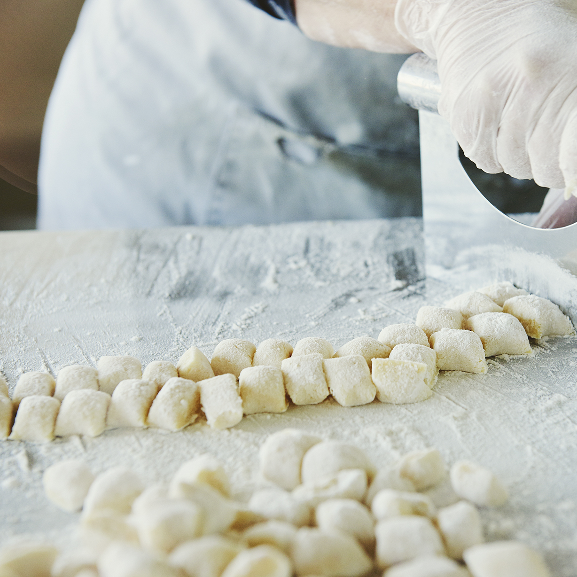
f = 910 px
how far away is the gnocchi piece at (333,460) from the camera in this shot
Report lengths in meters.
0.393 m
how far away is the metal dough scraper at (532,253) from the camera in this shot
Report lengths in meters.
0.536 m
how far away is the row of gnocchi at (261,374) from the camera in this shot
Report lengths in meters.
0.449 m
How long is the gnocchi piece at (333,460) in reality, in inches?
1.2 in
